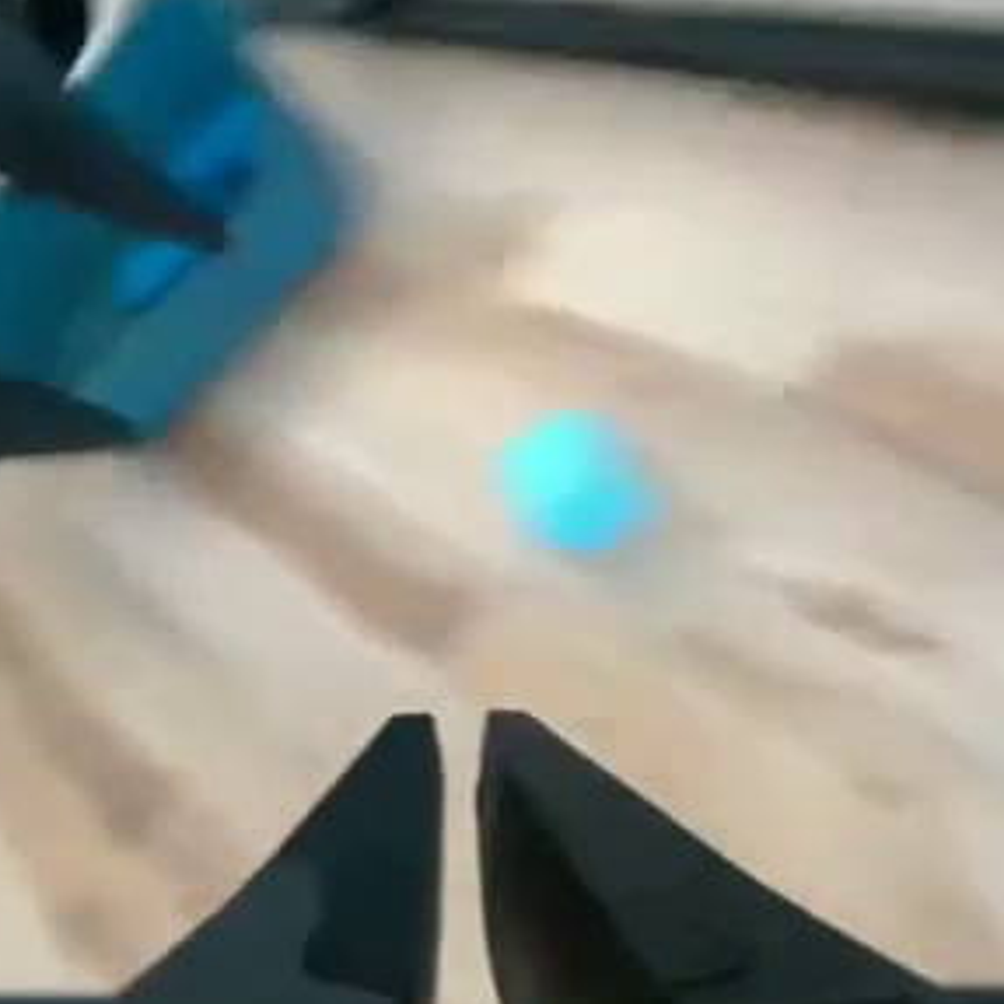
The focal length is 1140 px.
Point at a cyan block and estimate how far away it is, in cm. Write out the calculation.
Location: (571, 470)
Opposite edges: (550, 416), (603, 550)
Size in pixels = √((603 - 550)² + (550 - 416)²) = 144 px
Actual size ≈ 4.5 cm
Depth = focal length · actual size / size in pixels = 1140 · 4.5 / 144 = 35.6 cm
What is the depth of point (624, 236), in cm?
39.9
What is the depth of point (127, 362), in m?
0.490
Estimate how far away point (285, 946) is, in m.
0.062
